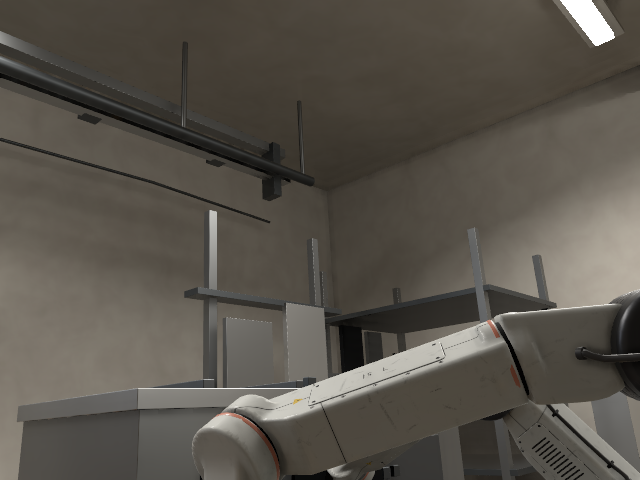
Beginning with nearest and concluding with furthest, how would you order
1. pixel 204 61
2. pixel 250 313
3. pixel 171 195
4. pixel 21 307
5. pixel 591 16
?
1. pixel 591 16
2. pixel 21 307
3. pixel 204 61
4. pixel 171 195
5. pixel 250 313

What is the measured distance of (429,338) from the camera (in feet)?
19.999

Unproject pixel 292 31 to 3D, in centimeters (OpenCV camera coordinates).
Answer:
(-21.6, -163.7, 444.3)

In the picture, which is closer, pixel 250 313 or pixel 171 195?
pixel 171 195

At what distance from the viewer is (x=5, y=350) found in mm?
4209

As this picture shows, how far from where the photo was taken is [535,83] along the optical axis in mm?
5349

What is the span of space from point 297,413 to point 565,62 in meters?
5.343

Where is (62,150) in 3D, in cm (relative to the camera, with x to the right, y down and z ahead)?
(-224.6, -78.1, 493.6)

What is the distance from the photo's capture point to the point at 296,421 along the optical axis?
1.644 feet

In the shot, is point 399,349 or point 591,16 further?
point 399,349

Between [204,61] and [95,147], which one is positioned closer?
[204,61]

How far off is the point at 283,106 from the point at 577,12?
2650mm

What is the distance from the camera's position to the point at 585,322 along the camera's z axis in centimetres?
47.1

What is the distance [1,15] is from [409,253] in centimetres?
446.7

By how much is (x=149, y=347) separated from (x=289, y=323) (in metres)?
1.904

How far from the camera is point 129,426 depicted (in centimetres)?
108.7

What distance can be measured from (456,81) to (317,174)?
231.8cm

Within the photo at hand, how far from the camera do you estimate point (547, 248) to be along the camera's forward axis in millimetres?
5406

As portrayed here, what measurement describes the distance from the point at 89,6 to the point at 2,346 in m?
2.569

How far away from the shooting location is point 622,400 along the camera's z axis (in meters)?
4.067

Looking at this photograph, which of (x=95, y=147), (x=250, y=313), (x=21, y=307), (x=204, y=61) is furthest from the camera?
(x=250, y=313)

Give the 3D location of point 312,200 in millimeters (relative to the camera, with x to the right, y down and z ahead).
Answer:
(-97, -511, 7314)

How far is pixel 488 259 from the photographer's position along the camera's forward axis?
5.800 m
